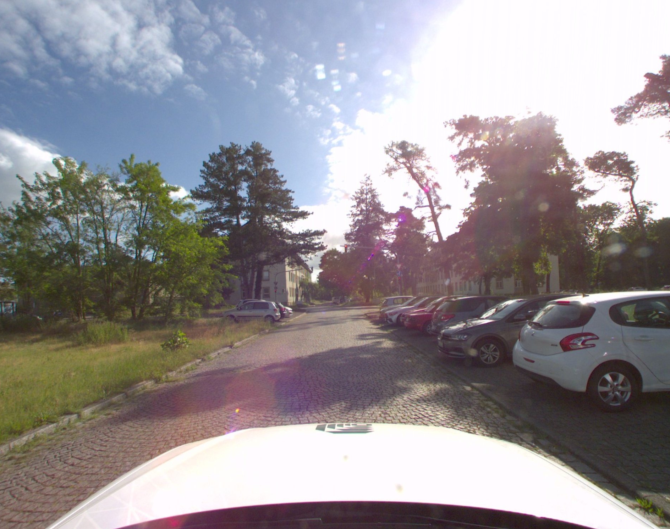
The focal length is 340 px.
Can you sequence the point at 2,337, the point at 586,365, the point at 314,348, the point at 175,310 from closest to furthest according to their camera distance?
the point at 586,365 → the point at 314,348 → the point at 2,337 → the point at 175,310

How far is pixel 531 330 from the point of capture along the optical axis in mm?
5161

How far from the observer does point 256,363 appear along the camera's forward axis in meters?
8.17

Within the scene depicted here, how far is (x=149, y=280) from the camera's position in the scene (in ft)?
71.4

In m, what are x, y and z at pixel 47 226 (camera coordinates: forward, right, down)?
(20.04, -16.40, -2.12)

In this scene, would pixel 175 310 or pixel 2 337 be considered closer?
pixel 2 337

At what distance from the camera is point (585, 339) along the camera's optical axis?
4309 mm

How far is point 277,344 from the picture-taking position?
38.2 feet

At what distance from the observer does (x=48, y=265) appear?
1836 cm

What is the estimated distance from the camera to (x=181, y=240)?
71.4 feet

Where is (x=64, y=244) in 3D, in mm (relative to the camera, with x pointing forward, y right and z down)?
(19568, -15139, -1091)

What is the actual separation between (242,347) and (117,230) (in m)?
16.1

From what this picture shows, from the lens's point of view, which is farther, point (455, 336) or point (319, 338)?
point (319, 338)

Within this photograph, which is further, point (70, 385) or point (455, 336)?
point (455, 336)

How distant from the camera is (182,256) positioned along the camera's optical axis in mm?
21885

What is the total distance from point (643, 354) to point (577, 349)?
788 mm

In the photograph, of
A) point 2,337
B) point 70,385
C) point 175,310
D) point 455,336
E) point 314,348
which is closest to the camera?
point 70,385

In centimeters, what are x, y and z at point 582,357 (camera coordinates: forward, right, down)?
(431, 318, 119)

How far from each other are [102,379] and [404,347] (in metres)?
7.66

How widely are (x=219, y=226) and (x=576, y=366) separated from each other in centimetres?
3775

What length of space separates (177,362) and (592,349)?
8284 millimetres

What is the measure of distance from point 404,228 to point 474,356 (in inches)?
2195

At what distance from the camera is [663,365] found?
424cm
